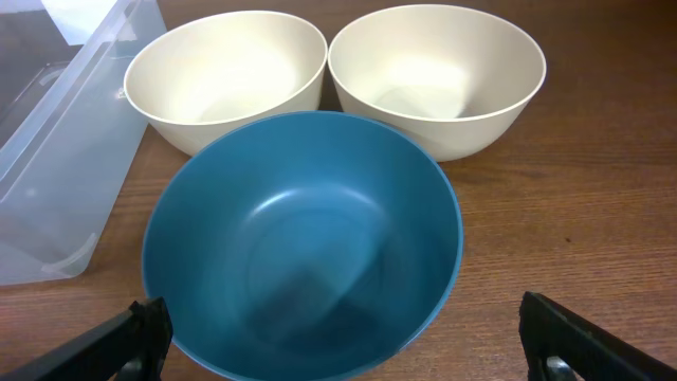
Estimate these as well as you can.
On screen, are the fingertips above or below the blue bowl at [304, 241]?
Below.
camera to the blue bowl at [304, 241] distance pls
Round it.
24 cm.
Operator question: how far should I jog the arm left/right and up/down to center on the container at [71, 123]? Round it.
Left: 18 cm, up: 2 cm.
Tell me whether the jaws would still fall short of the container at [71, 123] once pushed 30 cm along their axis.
No.
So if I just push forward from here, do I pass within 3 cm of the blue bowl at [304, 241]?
No.
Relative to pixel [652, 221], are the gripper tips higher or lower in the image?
Lower.
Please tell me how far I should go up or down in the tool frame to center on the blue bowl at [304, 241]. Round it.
Down: 6 cm.
